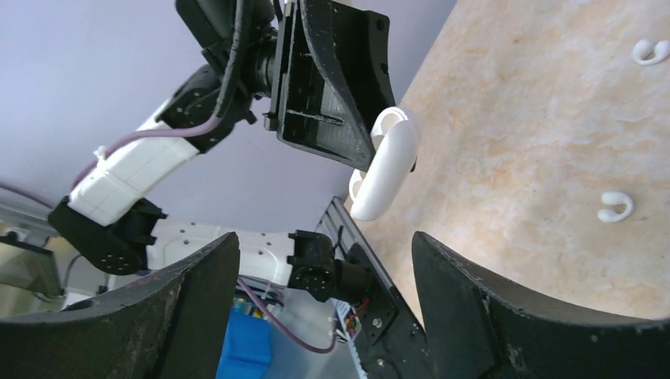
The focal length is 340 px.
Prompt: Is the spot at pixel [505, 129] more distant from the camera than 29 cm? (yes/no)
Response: Yes

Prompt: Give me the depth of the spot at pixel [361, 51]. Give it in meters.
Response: 0.247 m

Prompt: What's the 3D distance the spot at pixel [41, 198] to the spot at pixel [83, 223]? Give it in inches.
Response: 16.7 in

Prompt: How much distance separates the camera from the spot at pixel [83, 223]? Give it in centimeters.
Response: 39.9 cm

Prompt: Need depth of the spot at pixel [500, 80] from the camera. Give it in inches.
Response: 19.1 in

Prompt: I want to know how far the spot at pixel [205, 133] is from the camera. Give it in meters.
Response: 0.334 m

